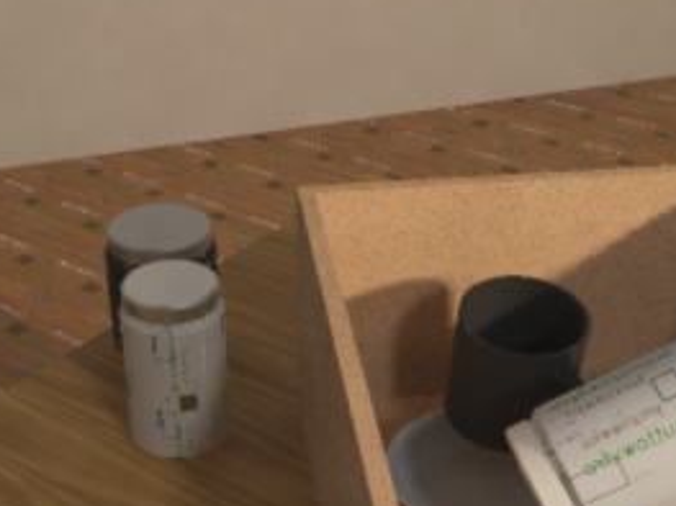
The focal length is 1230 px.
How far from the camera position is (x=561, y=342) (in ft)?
2.64

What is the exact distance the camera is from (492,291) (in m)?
0.80

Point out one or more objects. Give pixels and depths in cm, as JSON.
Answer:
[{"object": "jar", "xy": [638, 445], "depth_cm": 62.5}]

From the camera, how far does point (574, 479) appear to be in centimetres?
62.7

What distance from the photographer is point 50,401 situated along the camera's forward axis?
0.89m

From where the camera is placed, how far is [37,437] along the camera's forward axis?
0.85m
